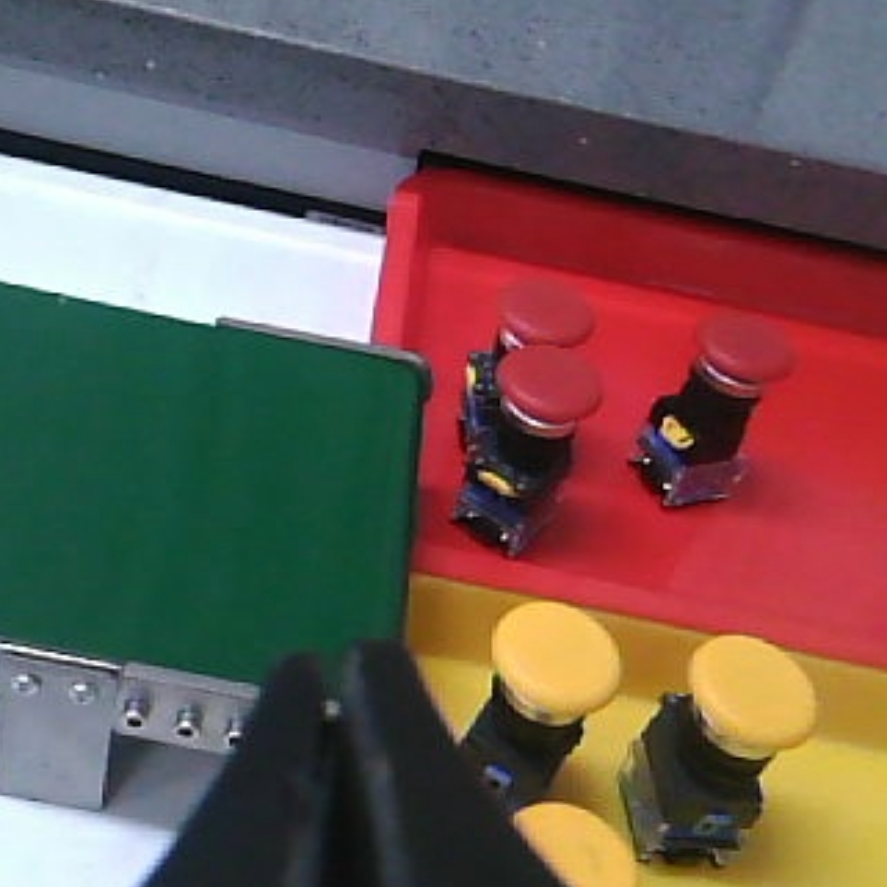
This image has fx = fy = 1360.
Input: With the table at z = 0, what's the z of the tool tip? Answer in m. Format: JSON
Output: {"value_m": 0.278}
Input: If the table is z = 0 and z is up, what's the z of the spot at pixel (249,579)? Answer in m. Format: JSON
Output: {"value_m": 0.068}
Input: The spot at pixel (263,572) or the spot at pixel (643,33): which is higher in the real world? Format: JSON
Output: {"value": "spot at pixel (643,33)"}
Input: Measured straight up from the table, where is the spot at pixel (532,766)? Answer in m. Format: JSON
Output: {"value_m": 0.037}
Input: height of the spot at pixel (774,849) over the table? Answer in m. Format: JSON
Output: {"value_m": 0.000}
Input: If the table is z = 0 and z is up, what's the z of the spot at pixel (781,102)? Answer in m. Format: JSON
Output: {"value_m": 0.092}
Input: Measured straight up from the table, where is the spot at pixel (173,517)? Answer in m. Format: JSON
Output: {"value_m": 0.069}
